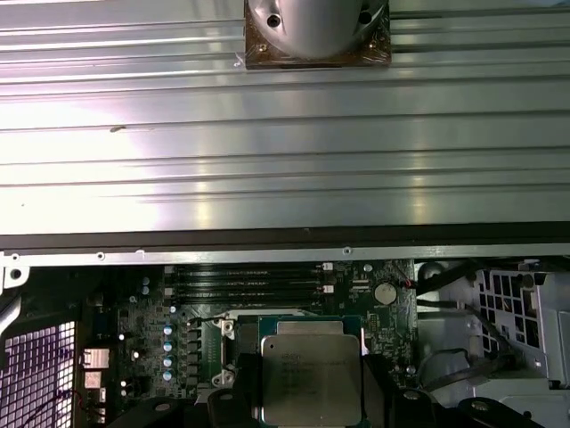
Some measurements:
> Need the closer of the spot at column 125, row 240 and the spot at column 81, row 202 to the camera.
spot at column 125, row 240
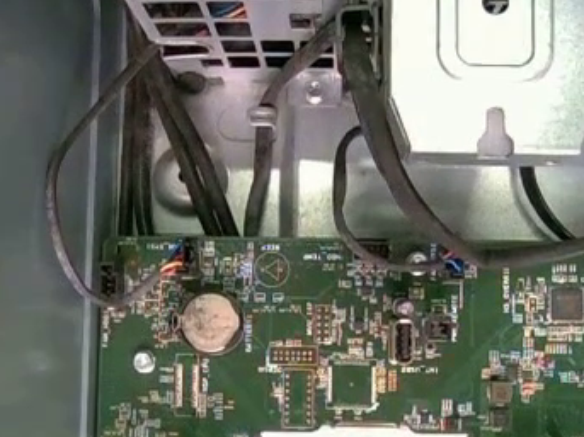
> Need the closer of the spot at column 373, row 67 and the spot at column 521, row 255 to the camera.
spot at column 373, row 67
